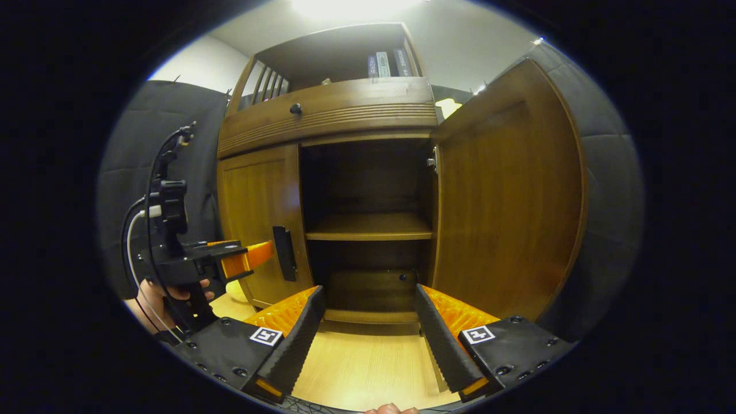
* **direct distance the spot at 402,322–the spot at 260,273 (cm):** 39.7
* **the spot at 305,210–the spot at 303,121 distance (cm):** 20.9
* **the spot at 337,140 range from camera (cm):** 32.3
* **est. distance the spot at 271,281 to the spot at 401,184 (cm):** 56.1
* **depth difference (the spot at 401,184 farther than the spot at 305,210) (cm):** 30.8
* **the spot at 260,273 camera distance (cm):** 39.3
